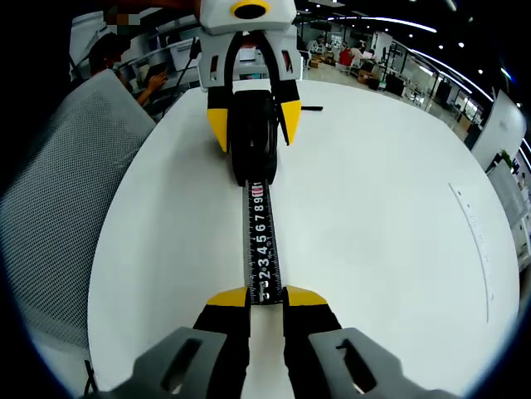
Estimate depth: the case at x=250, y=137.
roughly 14.3cm
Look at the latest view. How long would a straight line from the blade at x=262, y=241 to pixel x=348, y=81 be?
roughly 416.5cm
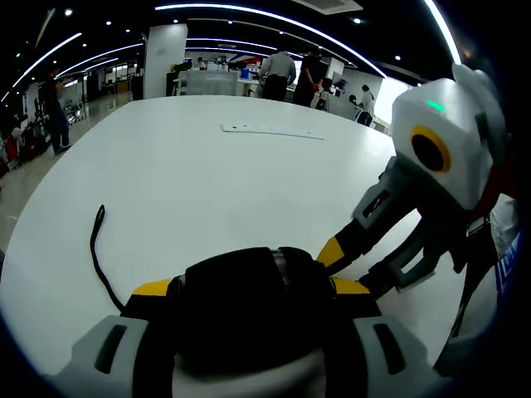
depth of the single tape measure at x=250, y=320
roughly 4.9cm
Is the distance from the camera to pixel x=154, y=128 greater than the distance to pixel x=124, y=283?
yes
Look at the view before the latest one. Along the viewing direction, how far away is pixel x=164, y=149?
roughly 22.8cm
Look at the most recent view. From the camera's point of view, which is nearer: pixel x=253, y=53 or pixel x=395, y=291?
pixel x=395, y=291
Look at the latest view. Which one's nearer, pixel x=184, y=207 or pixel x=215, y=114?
pixel x=184, y=207
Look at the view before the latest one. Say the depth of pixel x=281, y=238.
roughly 14.8cm
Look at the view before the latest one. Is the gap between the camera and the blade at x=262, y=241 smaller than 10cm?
no
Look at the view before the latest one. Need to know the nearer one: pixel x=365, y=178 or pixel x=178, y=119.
pixel x=365, y=178
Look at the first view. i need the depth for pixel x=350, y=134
roughly 24.7cm
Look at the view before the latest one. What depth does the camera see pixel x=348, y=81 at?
roughly 279.7cm
